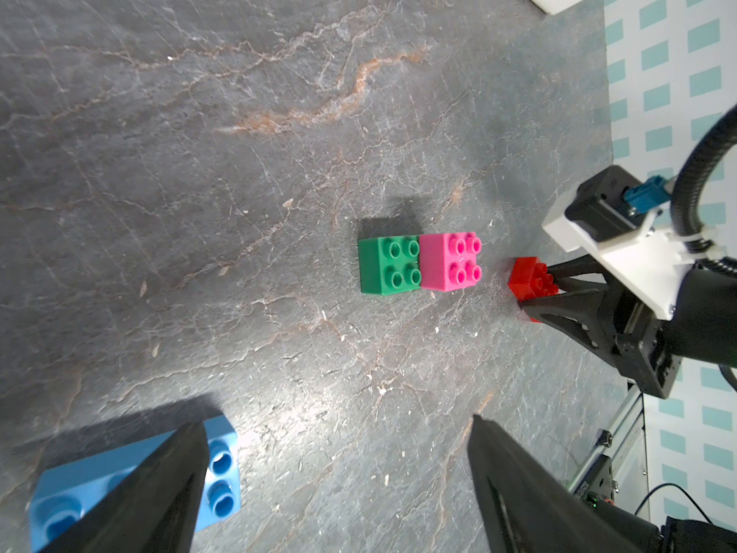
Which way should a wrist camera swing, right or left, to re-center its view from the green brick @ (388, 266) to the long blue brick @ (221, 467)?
left

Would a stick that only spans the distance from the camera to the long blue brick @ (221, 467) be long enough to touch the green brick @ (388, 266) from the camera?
no

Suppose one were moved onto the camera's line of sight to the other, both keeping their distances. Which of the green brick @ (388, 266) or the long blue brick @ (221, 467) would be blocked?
the green brick

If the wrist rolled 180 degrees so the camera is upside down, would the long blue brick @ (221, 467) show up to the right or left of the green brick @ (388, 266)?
right

